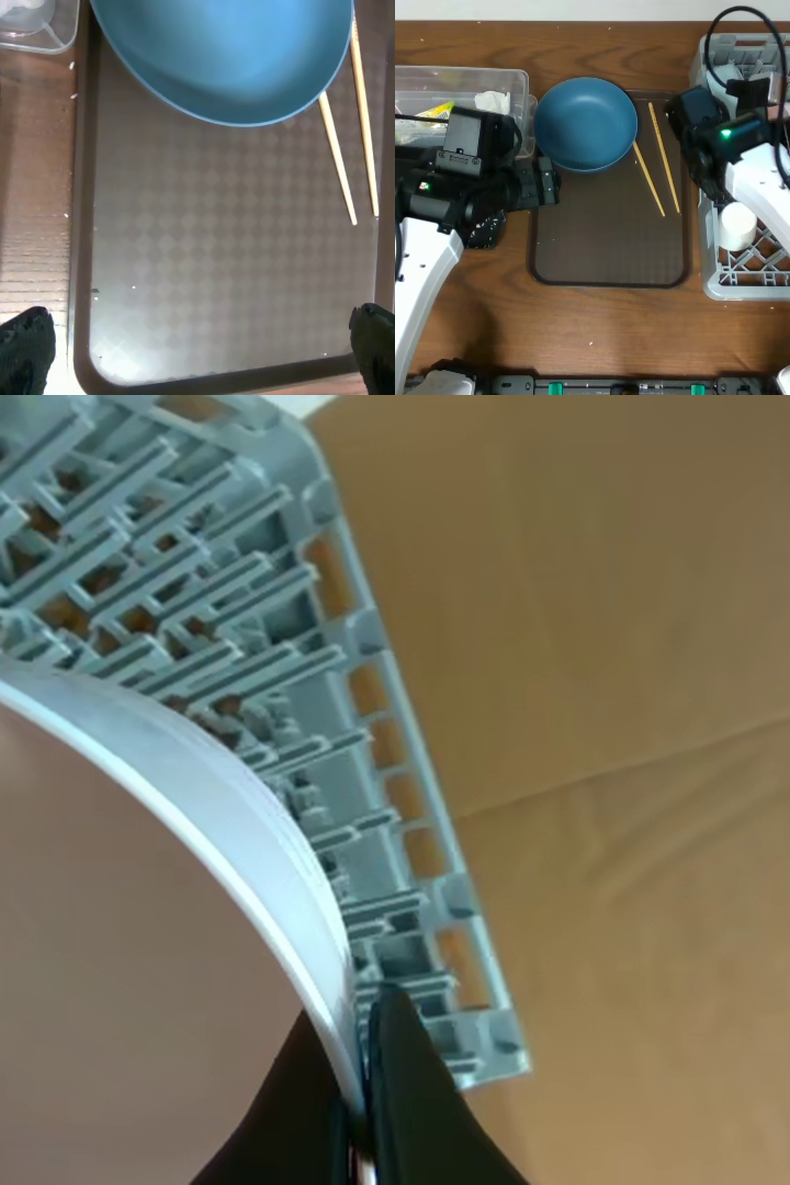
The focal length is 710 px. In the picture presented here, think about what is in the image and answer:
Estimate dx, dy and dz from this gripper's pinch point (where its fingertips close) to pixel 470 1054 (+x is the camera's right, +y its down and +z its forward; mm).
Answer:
(58, 145, 395)

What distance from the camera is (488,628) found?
0.631 metres

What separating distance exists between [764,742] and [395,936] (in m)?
0.312

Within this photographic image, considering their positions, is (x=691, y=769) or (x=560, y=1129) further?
(x=560, y=1129)

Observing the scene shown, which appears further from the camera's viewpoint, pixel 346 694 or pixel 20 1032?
pixel 346 694

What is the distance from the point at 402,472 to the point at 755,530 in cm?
29.6

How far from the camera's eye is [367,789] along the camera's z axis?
49.4cm

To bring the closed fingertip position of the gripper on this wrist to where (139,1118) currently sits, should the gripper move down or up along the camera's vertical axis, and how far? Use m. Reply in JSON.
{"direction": "down", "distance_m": 0.025}

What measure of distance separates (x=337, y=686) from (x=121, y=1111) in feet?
1.253

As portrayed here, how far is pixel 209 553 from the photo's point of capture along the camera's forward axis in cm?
45.8

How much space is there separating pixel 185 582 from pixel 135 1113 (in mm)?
365

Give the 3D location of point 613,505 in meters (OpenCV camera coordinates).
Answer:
(0.172, -0.226, 0.576)

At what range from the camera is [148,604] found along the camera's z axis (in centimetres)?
40.4

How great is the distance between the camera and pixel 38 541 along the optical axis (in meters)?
0.340

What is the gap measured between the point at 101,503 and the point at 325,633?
0.167 metres

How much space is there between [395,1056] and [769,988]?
59.9 centimetres

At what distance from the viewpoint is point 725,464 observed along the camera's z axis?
1.769ft

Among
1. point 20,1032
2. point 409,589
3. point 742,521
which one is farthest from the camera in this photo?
point 409,589

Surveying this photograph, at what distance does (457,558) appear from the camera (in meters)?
0.635

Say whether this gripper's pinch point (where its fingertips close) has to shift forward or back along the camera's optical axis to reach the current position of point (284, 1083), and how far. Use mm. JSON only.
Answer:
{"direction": "back", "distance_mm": 27}

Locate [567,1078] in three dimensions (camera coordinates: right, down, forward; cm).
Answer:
(15.5, 26.1, 65.7)

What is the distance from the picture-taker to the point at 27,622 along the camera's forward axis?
32.7 centimetres

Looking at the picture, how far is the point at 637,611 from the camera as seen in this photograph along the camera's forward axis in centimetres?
57.7

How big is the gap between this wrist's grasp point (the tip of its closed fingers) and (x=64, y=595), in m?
0.334

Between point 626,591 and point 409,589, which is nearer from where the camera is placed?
point 626,591

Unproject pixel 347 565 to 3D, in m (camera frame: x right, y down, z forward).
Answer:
(-0.032, -0.152, 0.478)

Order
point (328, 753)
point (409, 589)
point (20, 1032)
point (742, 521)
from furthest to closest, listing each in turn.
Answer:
point (409, 589) > point (742, 521) > point (328, 753) > point (20, 1032)
